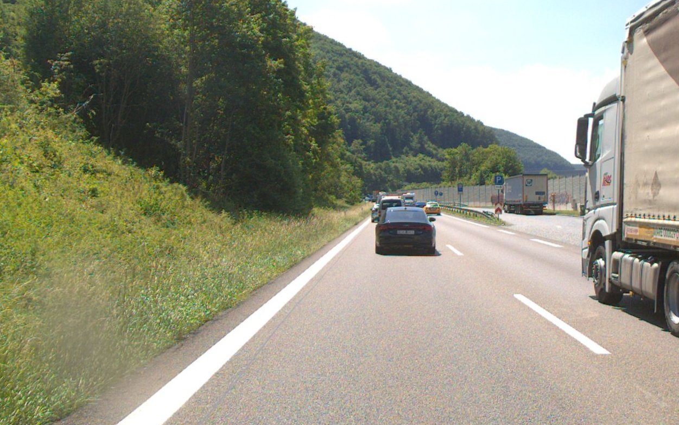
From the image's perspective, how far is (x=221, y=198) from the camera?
45384 mm

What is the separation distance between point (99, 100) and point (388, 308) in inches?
1541

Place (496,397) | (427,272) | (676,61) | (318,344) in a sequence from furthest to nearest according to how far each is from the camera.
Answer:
(427,272), (676,61), (318,344), (496,397)

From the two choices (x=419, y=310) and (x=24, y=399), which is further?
(x=419, y=310)

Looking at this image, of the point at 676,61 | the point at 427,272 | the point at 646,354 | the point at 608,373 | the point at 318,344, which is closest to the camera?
the point at 608,373

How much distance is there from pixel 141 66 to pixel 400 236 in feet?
90.9

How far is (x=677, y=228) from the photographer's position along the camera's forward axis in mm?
10305

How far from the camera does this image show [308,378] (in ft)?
25.6

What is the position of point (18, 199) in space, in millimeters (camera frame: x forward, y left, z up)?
(19087, 6754, 270)

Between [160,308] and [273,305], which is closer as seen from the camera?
[160,308]

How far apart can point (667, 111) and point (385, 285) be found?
7.23 metres

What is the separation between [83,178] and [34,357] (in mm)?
22164

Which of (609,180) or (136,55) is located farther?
(136,55)

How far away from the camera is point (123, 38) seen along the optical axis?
51872mm

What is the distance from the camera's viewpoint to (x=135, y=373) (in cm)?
804

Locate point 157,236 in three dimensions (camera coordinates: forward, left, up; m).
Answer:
(22.12, 4.48, -0.56)

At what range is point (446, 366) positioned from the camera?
833 centimetres

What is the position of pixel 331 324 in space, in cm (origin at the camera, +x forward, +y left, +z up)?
(1126, 9, -136)

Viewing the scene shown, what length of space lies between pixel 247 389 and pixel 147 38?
4494 centimetres

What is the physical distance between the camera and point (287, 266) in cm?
2048

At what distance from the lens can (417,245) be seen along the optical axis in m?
25.9

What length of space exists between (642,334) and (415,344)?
2987 millimetres

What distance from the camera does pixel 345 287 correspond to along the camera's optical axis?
16287 mm
